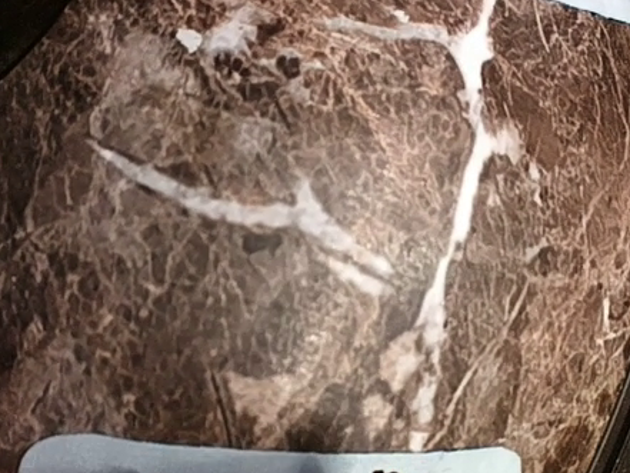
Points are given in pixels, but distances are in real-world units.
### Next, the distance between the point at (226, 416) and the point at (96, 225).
around 4.8 cm

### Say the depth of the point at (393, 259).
around 11.4 cm

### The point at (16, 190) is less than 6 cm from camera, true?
no

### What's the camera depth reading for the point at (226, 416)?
around 9.9 cm

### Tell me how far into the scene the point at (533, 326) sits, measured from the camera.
around 13.1 cm

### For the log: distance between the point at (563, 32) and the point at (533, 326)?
around 9.7 cm

